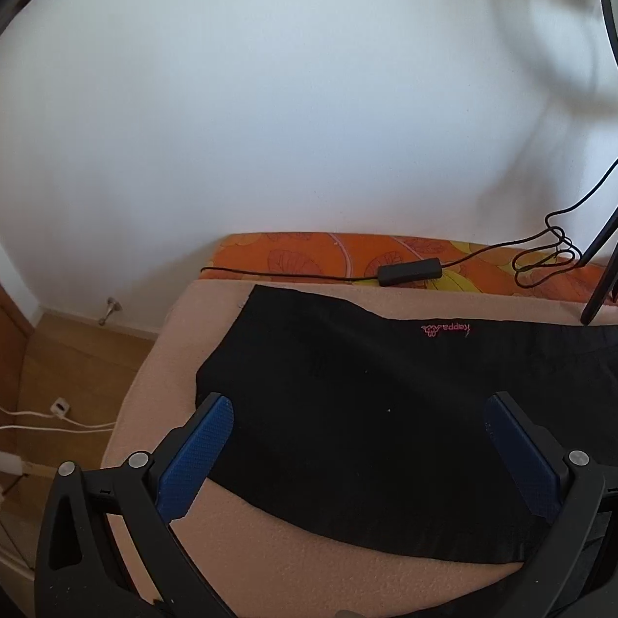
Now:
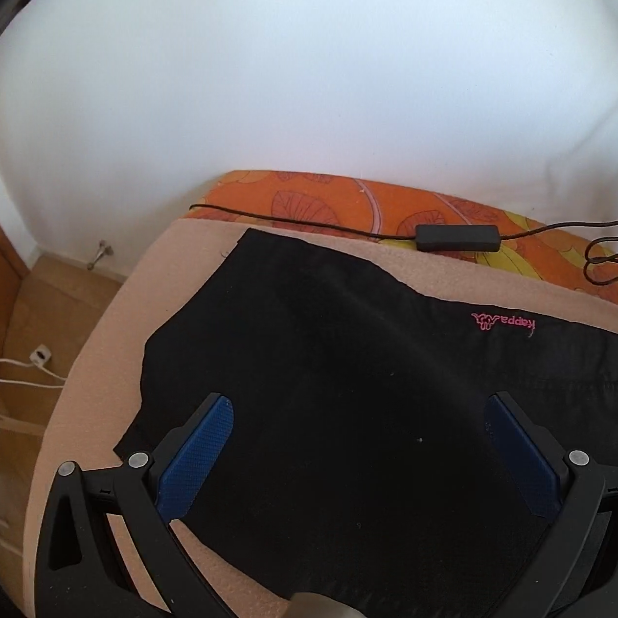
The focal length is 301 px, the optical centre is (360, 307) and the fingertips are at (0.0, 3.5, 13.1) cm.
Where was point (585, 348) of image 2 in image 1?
[515, 338]
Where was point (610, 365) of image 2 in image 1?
[541, 347]
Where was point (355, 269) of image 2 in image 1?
[335, 306]
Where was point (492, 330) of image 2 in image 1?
[438, 336]
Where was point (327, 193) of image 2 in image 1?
[309, 248]
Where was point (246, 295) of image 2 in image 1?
[263, 333]
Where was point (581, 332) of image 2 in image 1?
[509, 327]
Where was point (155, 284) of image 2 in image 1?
[187, 333]
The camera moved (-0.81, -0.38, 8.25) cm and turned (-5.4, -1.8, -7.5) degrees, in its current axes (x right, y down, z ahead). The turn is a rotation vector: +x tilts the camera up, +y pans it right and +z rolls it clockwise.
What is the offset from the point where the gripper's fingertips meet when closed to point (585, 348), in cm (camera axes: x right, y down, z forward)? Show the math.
In image 1: (515, 338)
Lens distortion: too large to triangulate
Depth ~ 17.0 cm
Right of the camera ~ 16.1 cm
Down from the camera ~ 3.0 cm
From the fingertips = (right, down, depth) - fingertips = (16.1, 3.0, 17.0) - (0.0, 3.5, 13.1) = (16.1, -0.5, 3.9) cm
Would the fingertips close on that exact spot? no
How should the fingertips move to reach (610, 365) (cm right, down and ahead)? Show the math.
In image 1: (541, 347)
Lens distortion: too large to triangulate
Depth ~ 16.3 cm
Right of the camera ~ 18.5 cm
Down from the camera ~ 4.4 cm
From the fingertips = (right, down, depth) - fingertips = (18.5, 4.4, 16.3) - (0.0, 3.5, 13.1) = (18.5, 0.9, 3.2) cm
Would the fingertips close on that exact spot? no
